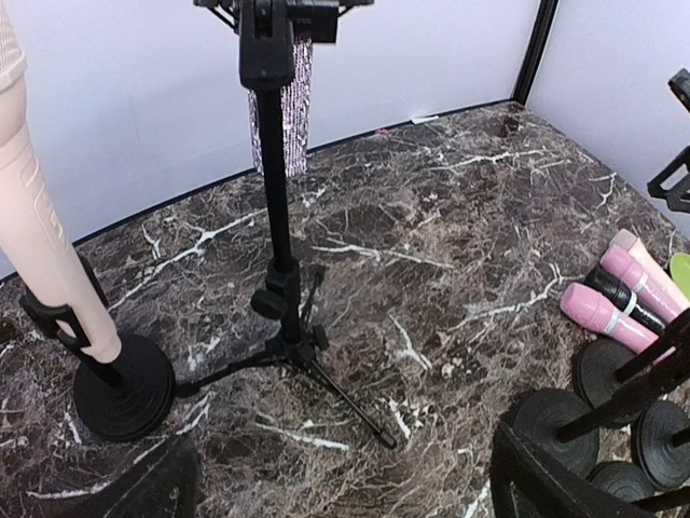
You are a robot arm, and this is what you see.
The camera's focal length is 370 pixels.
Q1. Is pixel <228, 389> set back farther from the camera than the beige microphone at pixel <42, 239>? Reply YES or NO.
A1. YES

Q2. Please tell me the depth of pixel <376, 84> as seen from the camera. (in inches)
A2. Measured from the camera, pixel <376, 84> is 22.3 inches away.

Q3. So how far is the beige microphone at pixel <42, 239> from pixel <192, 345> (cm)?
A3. In the real scene, the beige microphone at pixel <42, 239> and pixel <192, 345> are separated by 24.0 centimetres, point to point.

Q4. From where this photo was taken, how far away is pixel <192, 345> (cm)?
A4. Relative to the camera, pixel <192, 345> sits at a depth of 34.7 centimetres.

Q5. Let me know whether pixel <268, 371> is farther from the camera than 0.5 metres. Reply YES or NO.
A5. NO

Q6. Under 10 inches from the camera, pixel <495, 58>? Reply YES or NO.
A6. NO

